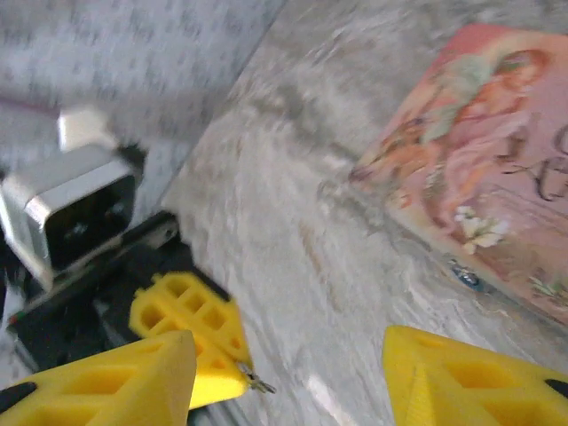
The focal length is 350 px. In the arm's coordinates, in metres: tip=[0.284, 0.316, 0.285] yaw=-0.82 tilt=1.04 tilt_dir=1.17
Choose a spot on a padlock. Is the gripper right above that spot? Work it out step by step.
Padlock: at (465, 277)
Where the gripper would land: (471, 369)
Gap right in the picture ~ 0.019 m
Gap up in the picture ~ 0.064 m
Picture right, in the arm's axes = (cos(yaw), sin(yaw)) = (cos(-0.82), sin(-0.82)) = (0.682, -0.731)
Picture up, in the arm's axes = (-sin(yaw), cos(yaw)) = (0.731, 0.682)
Move = gap right * picture right + gap up * picture up = 0.019 * (0.682, -0.731) + 0.064 * (0.731, 0.682) = (0.060, 0.030) m
Target = tip + move = (0.284, 0.316) + (0.060, 0.030) = (0.344, 0.346) m
Length of the move = sqrt(0.060**2 + 0.030**2) = 0.067 m
Lined up (within 0.02 m)? 0.067 >= 0.02, so no
